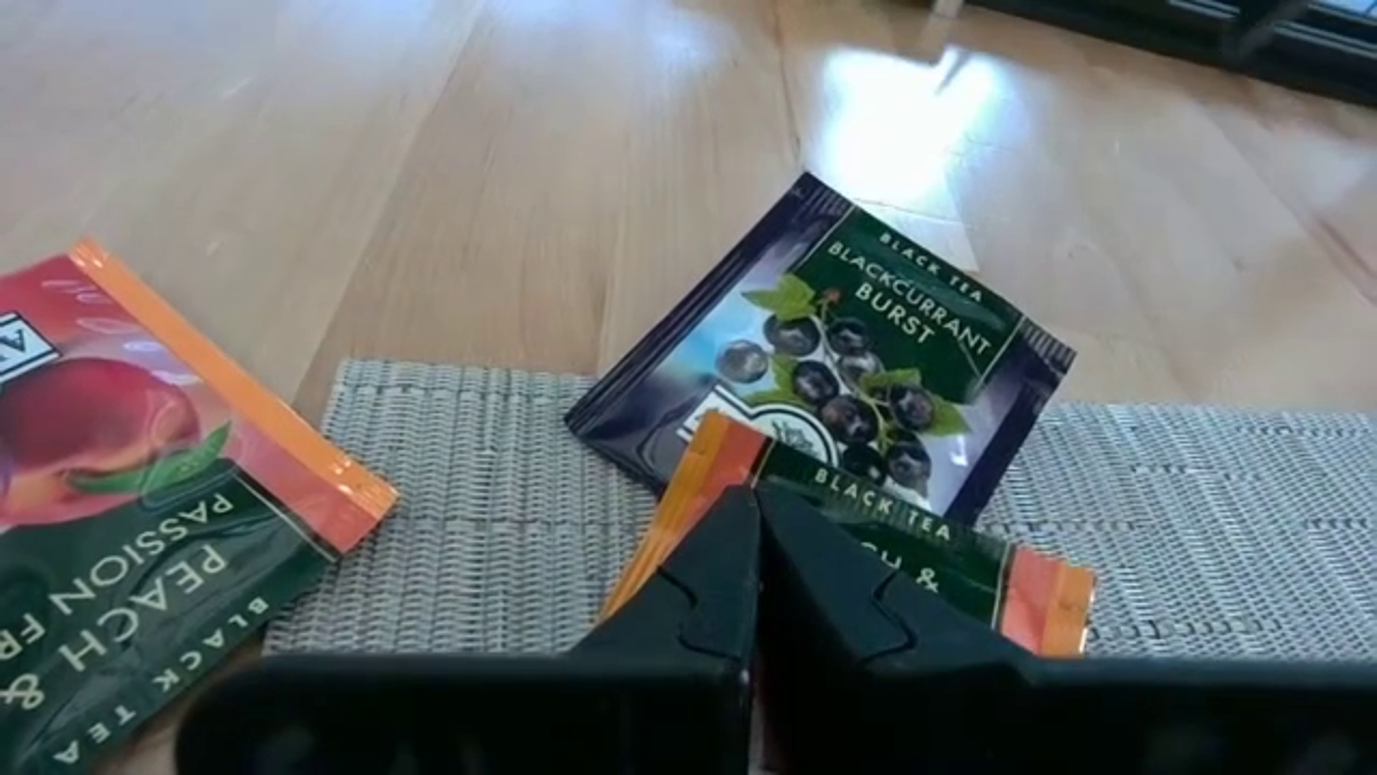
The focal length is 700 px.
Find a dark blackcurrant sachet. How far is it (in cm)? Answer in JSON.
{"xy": [829, 356], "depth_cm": 12.8}
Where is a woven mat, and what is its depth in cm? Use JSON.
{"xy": [1251, 515], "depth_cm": 13.6}
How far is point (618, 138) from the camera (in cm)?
16.8
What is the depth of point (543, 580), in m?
0.10
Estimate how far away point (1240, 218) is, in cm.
21.2
